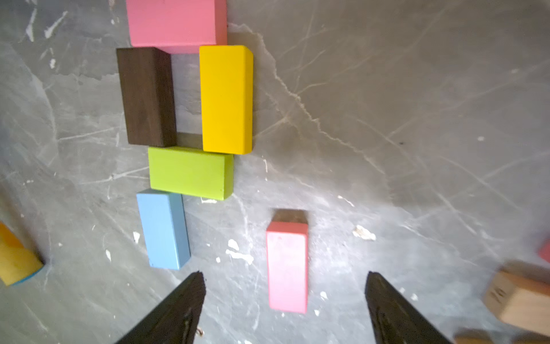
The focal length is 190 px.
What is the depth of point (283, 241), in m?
0.13
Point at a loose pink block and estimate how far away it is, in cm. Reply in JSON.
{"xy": [287, 268], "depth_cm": 13.7}
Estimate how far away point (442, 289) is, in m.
0.14
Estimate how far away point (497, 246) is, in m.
0.12
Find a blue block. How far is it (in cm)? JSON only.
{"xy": [163, 229], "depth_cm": 15.1}
